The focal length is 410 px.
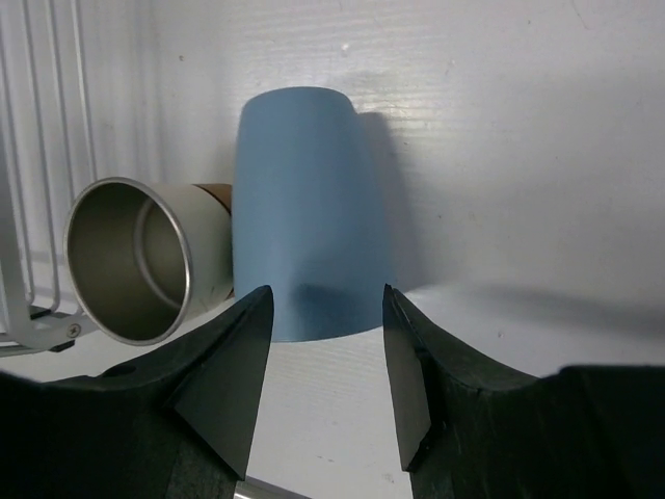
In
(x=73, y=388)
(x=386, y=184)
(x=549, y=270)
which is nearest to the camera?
(x=73, y=388)

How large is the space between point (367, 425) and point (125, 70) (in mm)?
276

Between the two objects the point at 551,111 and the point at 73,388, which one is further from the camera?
the point at 551,111

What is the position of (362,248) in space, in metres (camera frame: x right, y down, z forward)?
(0.009, 0.001, 0.171)

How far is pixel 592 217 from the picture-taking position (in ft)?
0.604

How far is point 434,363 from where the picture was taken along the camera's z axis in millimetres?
80

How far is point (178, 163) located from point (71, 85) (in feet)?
0.356

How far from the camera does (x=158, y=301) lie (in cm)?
22.6

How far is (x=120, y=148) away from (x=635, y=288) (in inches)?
12.40

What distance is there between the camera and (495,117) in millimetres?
192

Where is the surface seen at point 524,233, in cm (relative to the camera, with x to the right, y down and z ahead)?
(8.8, -0.6, 19.6)

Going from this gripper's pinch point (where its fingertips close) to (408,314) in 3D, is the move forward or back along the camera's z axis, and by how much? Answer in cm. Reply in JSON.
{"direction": "back", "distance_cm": 3.6}

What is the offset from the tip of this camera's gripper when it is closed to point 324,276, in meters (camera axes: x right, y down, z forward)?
(-0.001, -0.007, 0.013)

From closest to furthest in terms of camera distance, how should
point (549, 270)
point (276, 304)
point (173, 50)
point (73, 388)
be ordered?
point (73, 388) < point (276, 304) < point (549, 270) < point (173, 50)

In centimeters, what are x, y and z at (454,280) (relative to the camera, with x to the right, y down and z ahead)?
(5.9, 1.7, 21.2)

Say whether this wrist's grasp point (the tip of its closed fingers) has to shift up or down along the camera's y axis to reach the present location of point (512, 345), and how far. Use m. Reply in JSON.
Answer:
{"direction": "down", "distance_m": 0.032}

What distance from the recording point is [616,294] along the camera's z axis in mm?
185

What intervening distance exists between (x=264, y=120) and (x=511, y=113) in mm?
113

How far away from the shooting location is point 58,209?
314mm

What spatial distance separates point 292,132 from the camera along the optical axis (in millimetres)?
170

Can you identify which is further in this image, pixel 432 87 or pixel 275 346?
pixel 275 346

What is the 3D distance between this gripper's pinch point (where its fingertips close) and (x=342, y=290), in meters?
0.016

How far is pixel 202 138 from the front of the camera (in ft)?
0.835

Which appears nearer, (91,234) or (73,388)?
(73,388)

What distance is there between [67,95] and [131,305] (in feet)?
0.598

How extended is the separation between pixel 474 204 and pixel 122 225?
0.600ft

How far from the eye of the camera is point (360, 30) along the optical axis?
20.8cm
